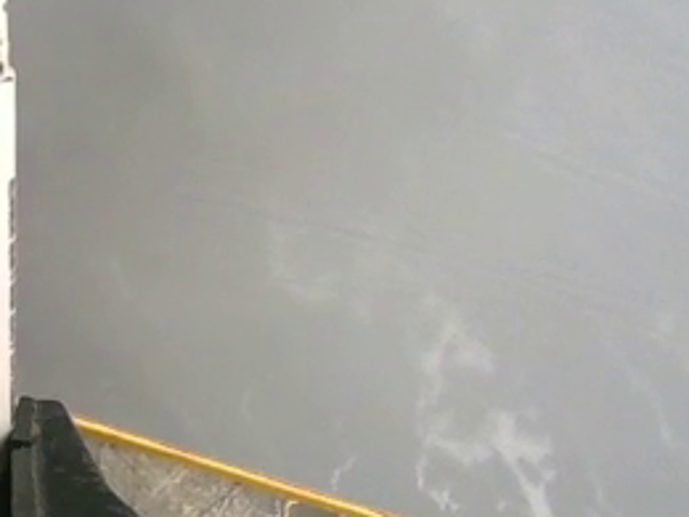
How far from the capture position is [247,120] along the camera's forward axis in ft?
0.46

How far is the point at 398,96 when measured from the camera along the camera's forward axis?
132mm

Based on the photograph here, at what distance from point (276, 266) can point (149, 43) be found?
5.1 cm

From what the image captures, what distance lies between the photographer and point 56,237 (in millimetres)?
171

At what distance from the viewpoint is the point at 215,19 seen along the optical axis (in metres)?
0.12

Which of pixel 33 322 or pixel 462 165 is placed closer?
pixel 462 165

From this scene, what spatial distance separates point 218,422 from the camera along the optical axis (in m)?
0.23

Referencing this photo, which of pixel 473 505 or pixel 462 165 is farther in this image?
pixel 473 505

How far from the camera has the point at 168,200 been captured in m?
0.16

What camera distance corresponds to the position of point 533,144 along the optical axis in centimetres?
13.8

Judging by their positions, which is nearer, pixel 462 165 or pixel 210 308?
pixel 462 165

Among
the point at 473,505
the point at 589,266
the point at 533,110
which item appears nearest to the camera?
the point at 533,110

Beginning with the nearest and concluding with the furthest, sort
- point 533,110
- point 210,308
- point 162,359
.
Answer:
1. point 533,110
2. point 210,308
3. point 162,359

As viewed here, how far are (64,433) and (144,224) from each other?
0.05 metres

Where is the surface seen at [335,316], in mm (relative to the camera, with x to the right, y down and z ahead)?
(-2, 9, 184)

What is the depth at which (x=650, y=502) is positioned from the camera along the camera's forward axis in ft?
0.78

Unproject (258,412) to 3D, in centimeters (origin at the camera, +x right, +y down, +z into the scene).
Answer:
(-1.7, 3.0, 22.5)

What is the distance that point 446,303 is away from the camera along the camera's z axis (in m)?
0.17

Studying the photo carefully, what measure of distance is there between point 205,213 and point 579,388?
0.07 meters

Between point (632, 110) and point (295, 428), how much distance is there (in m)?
0.12

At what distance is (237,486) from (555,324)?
0.13m

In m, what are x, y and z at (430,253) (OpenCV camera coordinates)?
(0.011, -0.001, 0.163)
